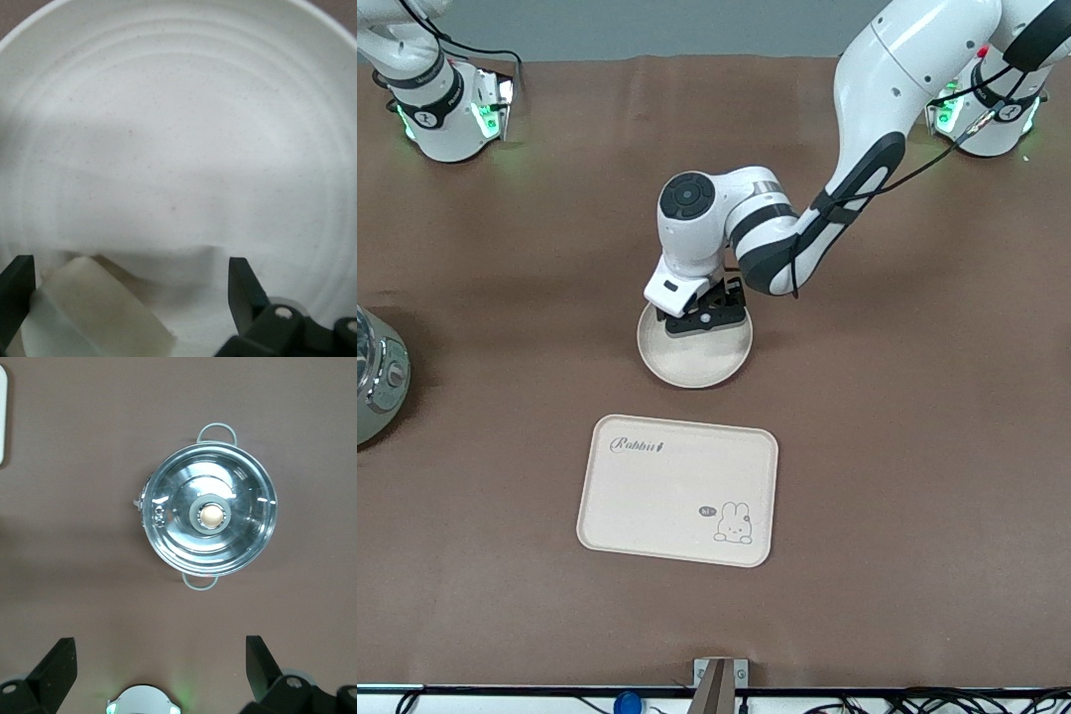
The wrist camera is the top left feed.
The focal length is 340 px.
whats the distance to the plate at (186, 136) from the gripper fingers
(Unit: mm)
73 millimetres

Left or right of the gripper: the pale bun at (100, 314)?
left

